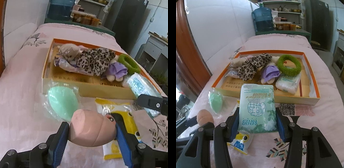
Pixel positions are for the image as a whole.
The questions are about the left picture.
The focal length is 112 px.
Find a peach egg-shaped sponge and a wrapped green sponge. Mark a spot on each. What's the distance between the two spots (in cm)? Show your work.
Peach egg-shaped sponge: pixel (92, 131), depth ~ 9.5 cm
Wrapped green sponge: pixel (62, 102), depth ~ 14.9 cm
Difference in the image plane ~ 4.5 cm
Depth difference = 14.9 - 9.5 = 5.4 cm
Total distance = sqrt(difference in the image plane**2 + depth difference**2) = sqrt(4.5**2 + 5.4**2) = 7.0 cm
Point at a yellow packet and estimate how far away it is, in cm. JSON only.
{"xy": [120, 111], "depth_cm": 19.6}
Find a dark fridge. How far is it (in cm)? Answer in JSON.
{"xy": [128, 20], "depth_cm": 185.6}
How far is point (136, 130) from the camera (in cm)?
17.1
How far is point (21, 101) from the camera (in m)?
0.159
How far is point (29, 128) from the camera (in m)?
0.132
